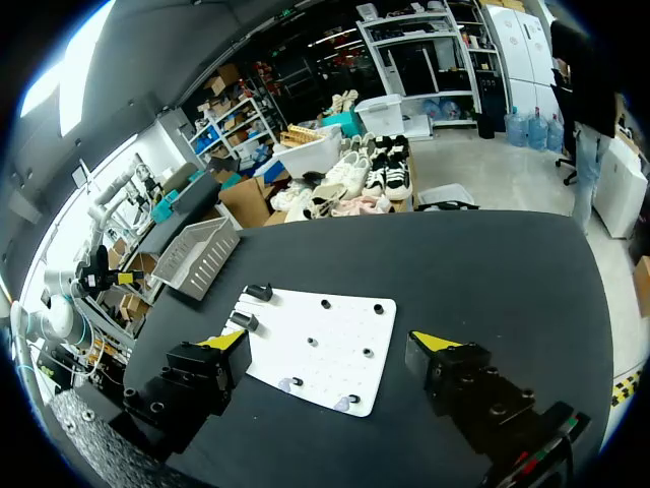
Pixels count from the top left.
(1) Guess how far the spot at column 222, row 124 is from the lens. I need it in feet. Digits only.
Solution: 10.3
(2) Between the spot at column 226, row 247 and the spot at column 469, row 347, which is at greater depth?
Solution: spot at column 226, row 247
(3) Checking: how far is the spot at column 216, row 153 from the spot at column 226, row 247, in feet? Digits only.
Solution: 14.7
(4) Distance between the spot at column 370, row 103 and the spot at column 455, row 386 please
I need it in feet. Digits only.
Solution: 5.3
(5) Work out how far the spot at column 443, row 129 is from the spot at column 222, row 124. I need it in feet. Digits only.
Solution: 12.4
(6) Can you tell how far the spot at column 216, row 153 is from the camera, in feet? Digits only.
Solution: 12.5
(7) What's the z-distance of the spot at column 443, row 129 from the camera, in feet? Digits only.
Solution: 7.7
